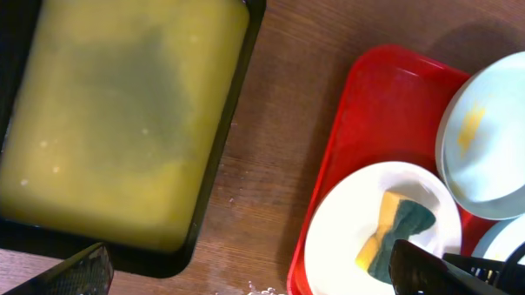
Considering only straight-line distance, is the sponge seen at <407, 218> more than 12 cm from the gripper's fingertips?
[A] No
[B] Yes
B
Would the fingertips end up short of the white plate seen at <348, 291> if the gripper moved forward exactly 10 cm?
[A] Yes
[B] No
A
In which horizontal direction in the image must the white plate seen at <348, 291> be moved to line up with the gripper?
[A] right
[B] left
B
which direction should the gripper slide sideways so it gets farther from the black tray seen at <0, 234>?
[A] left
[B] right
B
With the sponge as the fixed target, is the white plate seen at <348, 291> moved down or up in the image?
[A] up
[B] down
A
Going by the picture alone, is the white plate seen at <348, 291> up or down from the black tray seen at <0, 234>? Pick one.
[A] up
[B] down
B
